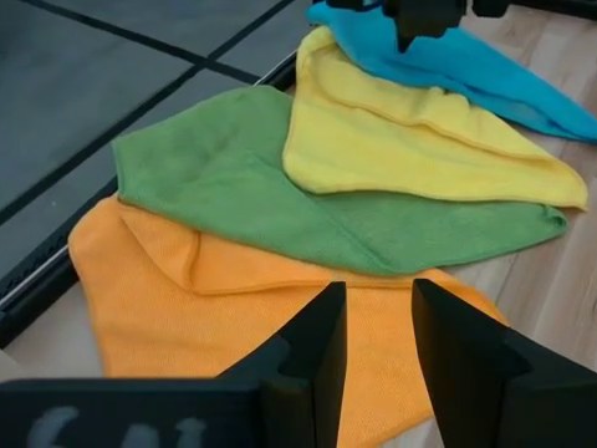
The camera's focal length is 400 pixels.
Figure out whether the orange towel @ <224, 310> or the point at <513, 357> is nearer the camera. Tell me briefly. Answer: The point at <513, 357> is nearer.
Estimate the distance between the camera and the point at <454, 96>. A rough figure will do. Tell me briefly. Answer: It's roughly 0.44 m from the lens.
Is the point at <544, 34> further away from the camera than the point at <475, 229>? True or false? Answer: True.
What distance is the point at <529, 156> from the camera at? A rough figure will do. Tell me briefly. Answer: 0.38 m, roughly.
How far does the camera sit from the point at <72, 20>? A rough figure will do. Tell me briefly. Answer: 2.82 m, roughly.
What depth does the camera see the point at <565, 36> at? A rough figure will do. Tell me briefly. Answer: The point at <565, 36> sits about 0.50 m away.
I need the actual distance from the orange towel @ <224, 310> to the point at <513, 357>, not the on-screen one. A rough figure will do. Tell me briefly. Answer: 0.30 m
